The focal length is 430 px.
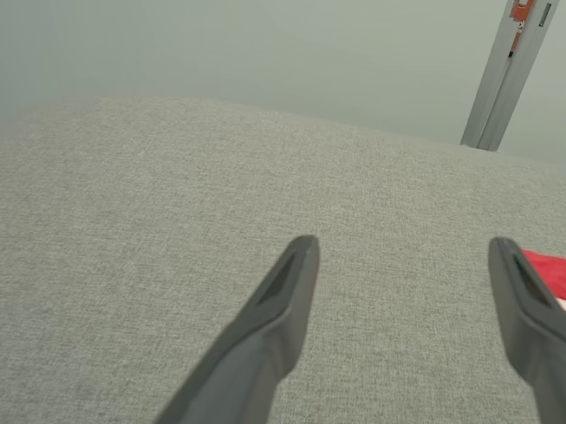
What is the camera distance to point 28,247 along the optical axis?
0.910 ft

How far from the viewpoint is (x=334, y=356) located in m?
0.213

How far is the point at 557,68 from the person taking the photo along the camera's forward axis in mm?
622

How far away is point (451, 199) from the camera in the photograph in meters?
0.332

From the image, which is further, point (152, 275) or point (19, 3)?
point (19, 3)

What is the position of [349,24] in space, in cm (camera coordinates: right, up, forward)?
(10.8, 30.0, 67.2)

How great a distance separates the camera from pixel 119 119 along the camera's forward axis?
1.376 ft

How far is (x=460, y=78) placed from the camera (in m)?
0.672

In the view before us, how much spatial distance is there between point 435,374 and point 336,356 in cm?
5.2

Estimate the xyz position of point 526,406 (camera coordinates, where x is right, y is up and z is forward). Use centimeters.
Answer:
(12.2, -10.0, 18.7)

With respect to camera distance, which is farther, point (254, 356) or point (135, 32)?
point (135, 32)

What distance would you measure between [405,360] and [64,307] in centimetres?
17.6

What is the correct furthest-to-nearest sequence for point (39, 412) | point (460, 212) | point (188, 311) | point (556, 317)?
point (460, 212) → point (188, 311) → point (39, 412) → point (556, 317)

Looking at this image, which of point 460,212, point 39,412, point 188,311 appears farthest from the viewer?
point 460,212

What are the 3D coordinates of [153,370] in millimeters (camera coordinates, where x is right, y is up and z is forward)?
(-58, -74, 212)

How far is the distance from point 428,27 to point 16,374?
0.663m

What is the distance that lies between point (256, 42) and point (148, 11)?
17.2cm

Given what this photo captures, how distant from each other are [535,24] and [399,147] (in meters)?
0.409

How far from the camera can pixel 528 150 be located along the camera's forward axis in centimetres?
70.8

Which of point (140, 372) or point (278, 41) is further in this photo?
point (278, 41)

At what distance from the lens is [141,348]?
8.71 inches

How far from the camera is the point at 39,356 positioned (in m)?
0.220

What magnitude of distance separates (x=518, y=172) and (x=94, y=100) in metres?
0.425
